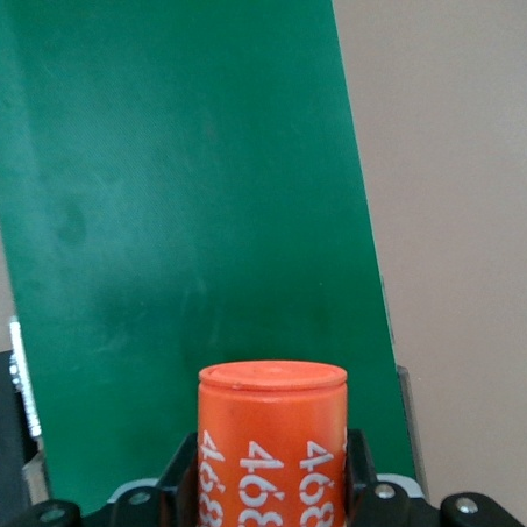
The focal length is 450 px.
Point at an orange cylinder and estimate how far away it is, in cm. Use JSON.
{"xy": [272, 415], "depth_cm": 11.9}
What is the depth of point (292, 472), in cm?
12.0
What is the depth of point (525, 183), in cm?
31.4
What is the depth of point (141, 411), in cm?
17.8
